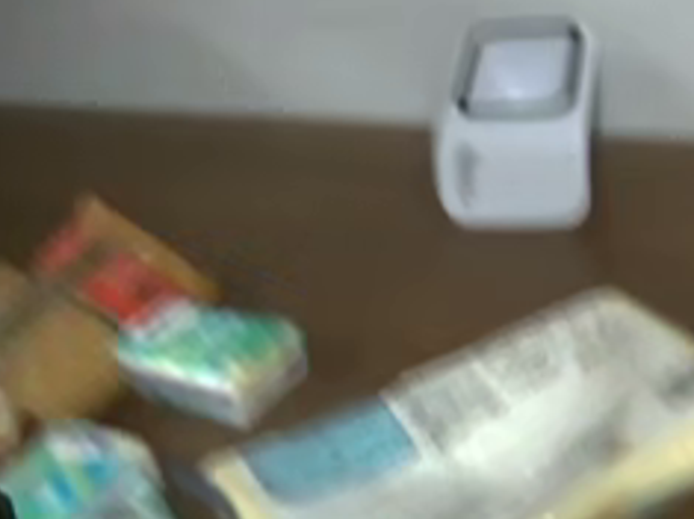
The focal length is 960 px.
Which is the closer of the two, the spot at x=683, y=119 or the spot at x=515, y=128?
The spot at x=515, y=128, I think.
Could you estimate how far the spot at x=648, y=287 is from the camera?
I'd say 19.0 inches.
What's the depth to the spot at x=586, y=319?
The spot at x=586, y=319 sits about 16.8 inches away.
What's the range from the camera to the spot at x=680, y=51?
About 23.5 inches.
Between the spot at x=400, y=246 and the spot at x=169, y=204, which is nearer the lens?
The spot at x=400, y=246.
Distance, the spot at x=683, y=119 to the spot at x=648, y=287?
Estimated: 7.5 inches.
